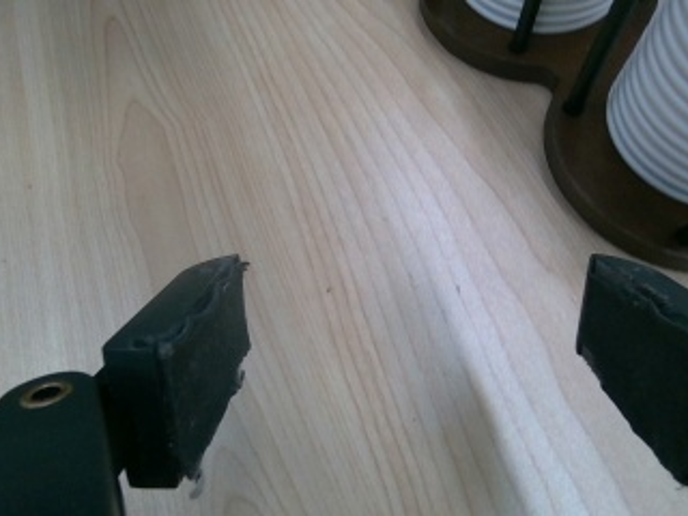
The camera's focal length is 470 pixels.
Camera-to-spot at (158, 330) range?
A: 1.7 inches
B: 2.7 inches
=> B: 2.7 inches
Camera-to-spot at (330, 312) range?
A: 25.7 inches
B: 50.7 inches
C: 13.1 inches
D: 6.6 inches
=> D: 6.6 inches
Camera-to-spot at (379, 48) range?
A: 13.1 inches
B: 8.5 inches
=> B: 8.5 inches
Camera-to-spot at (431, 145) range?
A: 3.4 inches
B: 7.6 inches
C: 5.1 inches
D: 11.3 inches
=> B: 7.6 inches
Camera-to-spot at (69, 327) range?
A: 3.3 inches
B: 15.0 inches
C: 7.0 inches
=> C: 7.0 inches
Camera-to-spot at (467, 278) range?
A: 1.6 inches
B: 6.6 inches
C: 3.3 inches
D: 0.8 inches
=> B: 6.6 inches
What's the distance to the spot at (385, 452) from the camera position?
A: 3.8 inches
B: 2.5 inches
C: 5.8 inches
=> C: 5.8 inches
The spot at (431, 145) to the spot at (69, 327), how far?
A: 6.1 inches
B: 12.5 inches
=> A: 6.1 inches
